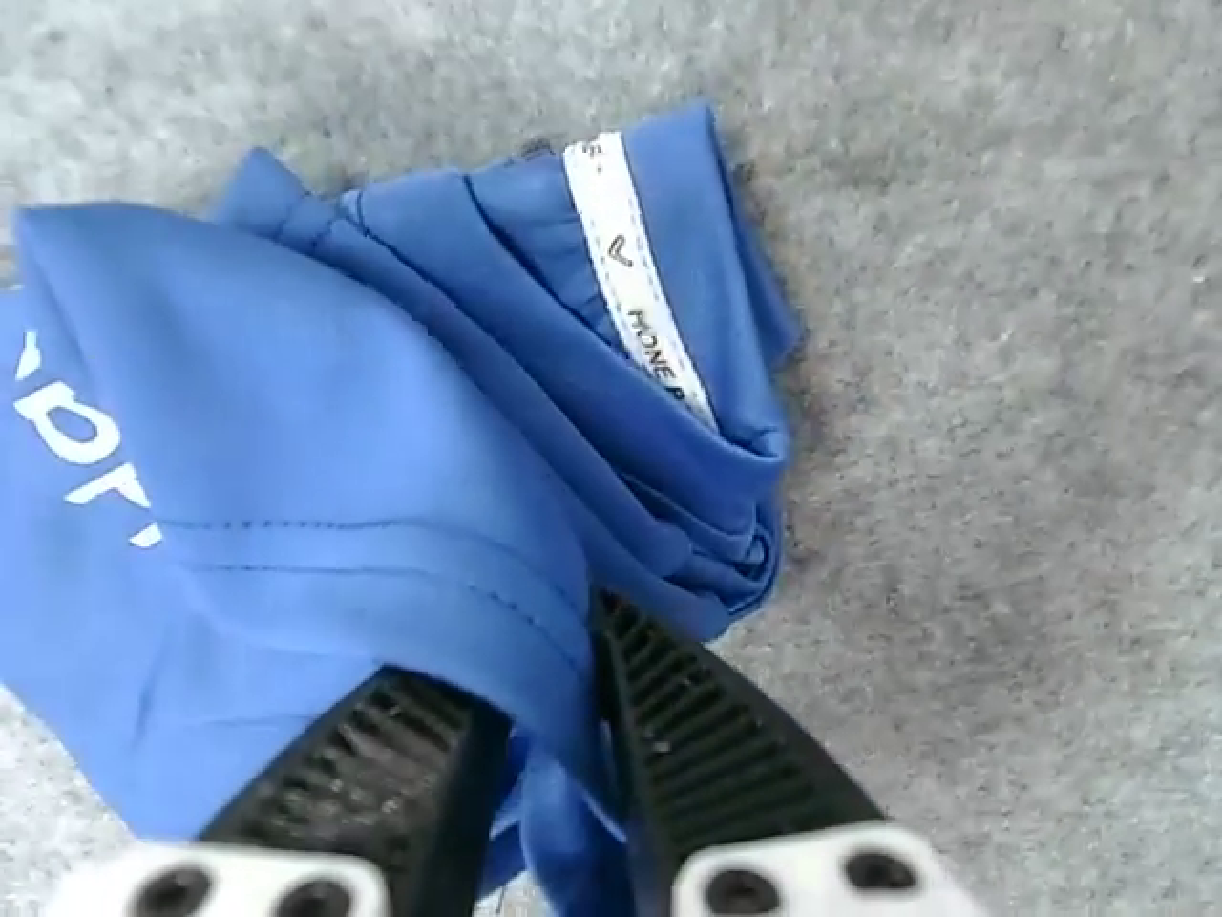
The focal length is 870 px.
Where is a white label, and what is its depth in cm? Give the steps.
Position in the image: (596, 163)
Opposite edges: (586, 141), (670, 393)
Size in pixels = √((670 - 586)² + (393 - 141)²) = 266 px
Real size ≈ 4.4 cm
Depth = focal length · real size / size in pixels = 870 · 4.4 / 266 = 14.4 cm
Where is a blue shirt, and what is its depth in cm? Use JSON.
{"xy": [478, 335], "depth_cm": 14.2}
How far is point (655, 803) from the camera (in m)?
0.086
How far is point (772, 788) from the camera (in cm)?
8.7
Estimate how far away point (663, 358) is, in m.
0.150
